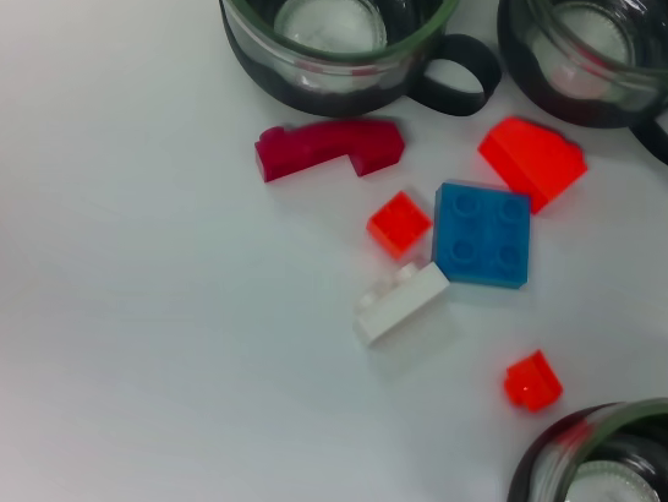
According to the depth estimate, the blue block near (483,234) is 24.8cm from the camera.
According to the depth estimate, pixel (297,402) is 23.9cm from the camera.
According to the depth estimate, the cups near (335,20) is 27.6cm from the camera.
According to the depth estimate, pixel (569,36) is 22.5cm from the camera.
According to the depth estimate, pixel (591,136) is 27.2cm from the camera.
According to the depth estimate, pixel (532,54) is 24.3cm from the camera.
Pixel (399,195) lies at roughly 25.0cm from the camera.
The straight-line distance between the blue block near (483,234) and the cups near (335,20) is 9.8cm.
